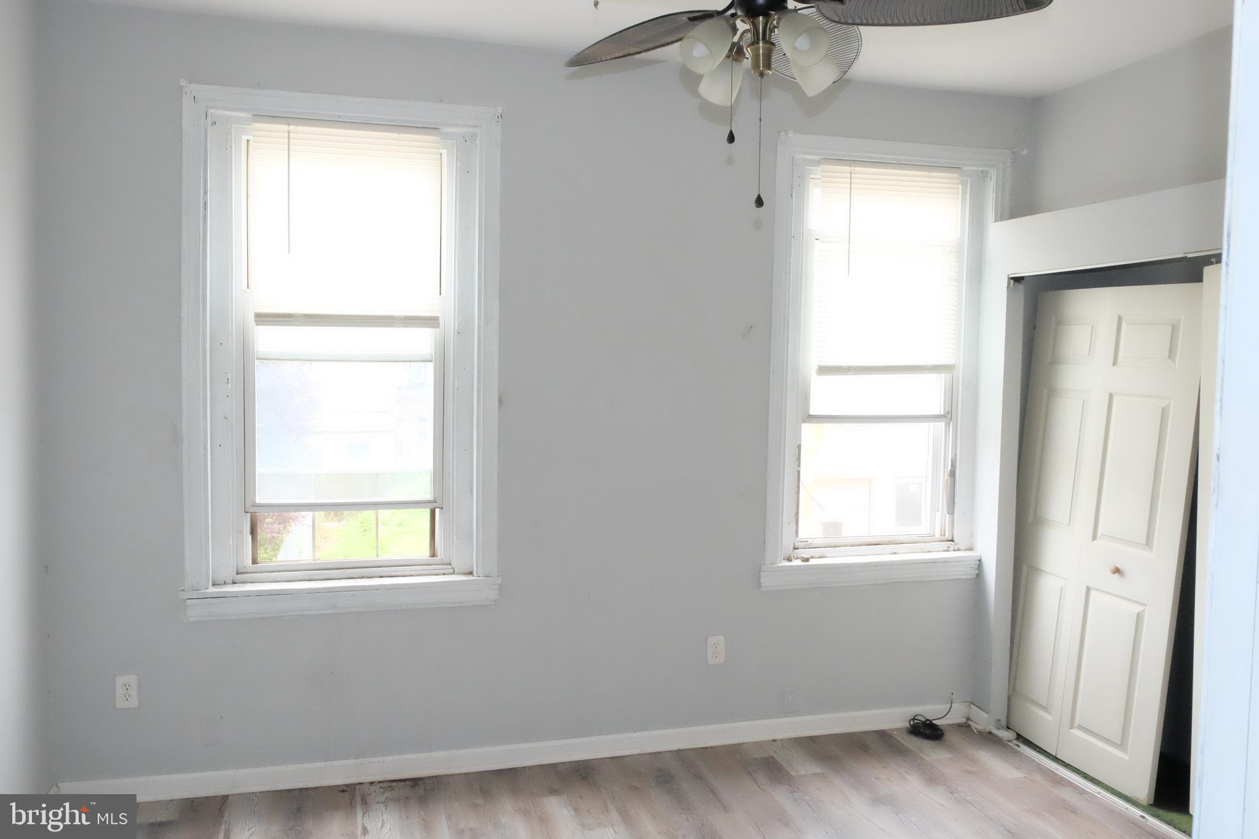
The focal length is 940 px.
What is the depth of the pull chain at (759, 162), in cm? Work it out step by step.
Edges: (760, 76), (759, 209)
Real span ≈ 31.6 cm
Span in pixels = √((760 - 759)² + (209 - 76)²) = 133 px
Distance = focal length × real span / span in pixels = 940 × 31.6 / 133 = 223.3 cm
